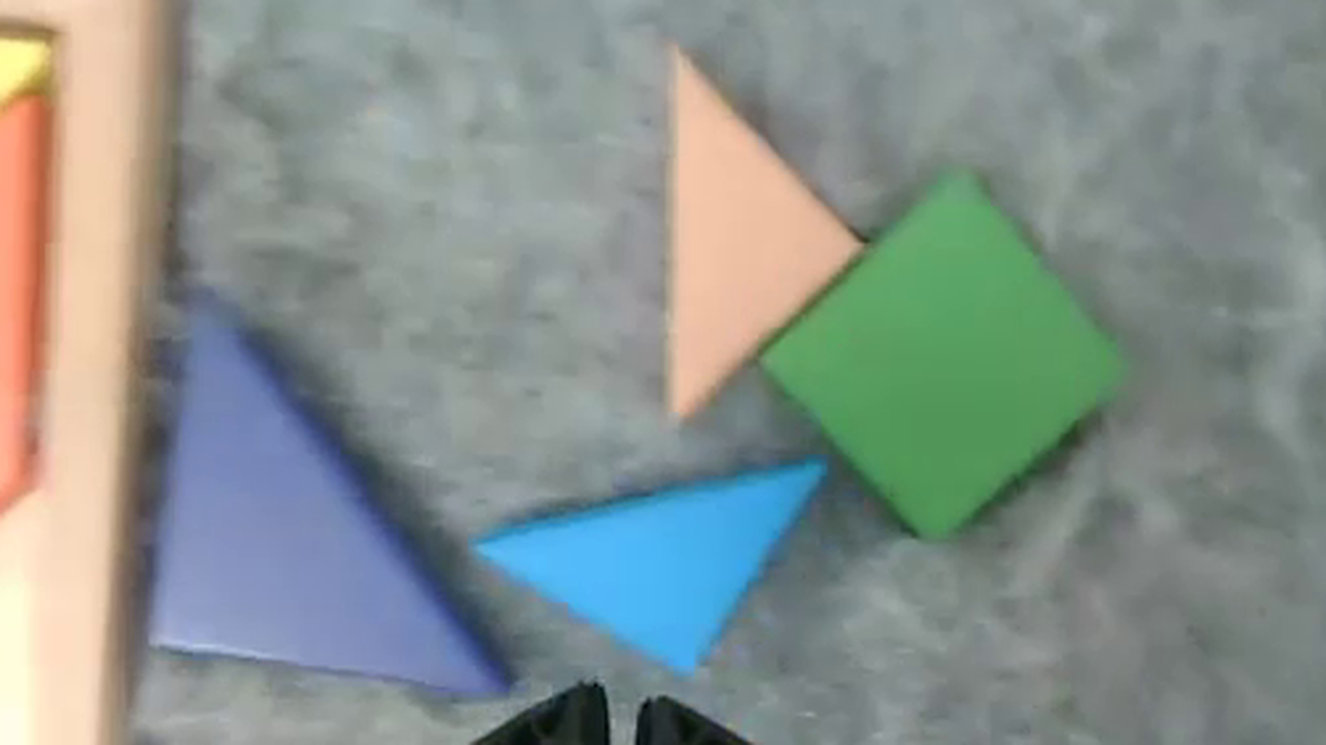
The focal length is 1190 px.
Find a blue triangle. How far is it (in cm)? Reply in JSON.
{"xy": [656, 564], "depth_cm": 16.1}
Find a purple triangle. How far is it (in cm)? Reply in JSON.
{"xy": [273, 529], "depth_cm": 15.8}
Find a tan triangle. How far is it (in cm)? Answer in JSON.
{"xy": [738, 233], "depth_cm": 15.8}
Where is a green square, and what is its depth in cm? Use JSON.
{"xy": [944, 352], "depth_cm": 15.7}
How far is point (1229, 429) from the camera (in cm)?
16.6
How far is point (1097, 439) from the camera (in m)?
0.166
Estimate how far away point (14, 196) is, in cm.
14.9
